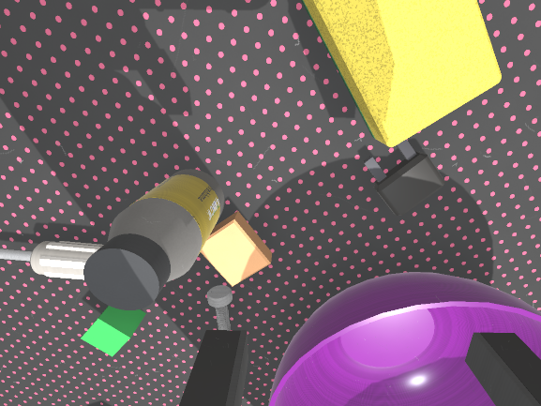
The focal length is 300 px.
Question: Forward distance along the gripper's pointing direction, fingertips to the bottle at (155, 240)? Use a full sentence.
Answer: Ignoring sideways offset, the bottle at (155, 240) is ahead of the fingertips along the gripper's axis by 0.032 meters.

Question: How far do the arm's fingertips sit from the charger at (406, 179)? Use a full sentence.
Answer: Measured at the fingertips, my distance to the charger at (406, 179) is 0.119 meters.

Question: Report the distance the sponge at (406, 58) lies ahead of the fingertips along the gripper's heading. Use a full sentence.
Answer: Looking down the gripper's axis, the fingertips are behind the sponge at (406, 58) by 0.078 meters.

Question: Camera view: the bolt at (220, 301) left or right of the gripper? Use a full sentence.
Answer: For alignment with the bolt at (220, 301), the direction of travel is left.

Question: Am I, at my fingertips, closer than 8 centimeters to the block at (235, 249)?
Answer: No

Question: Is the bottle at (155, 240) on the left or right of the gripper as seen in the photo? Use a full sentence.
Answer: In this image, the bottle at (155, 240) sits on the gripper's left.

